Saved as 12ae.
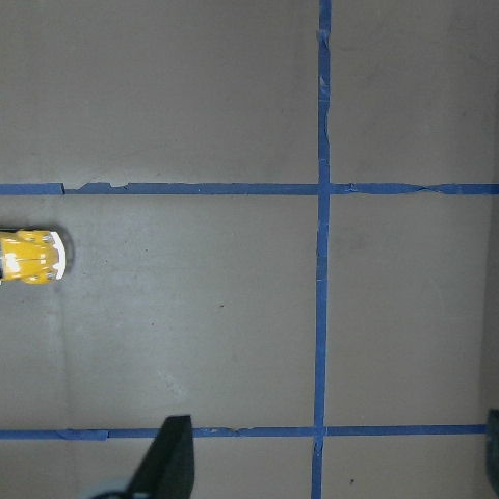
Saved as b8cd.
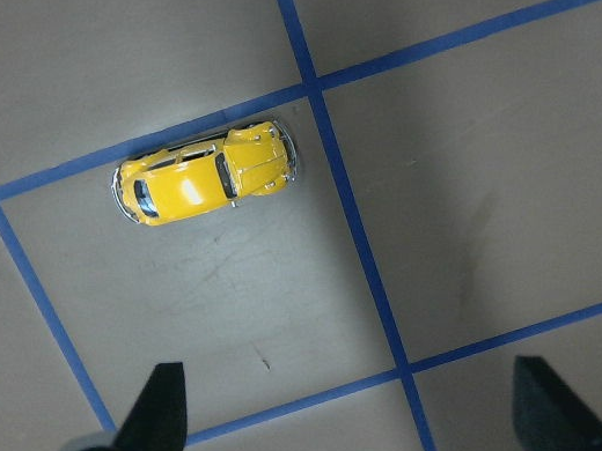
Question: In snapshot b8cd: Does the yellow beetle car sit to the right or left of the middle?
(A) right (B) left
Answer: (B)

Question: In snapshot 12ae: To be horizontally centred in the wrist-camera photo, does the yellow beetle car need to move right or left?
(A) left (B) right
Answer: (B)

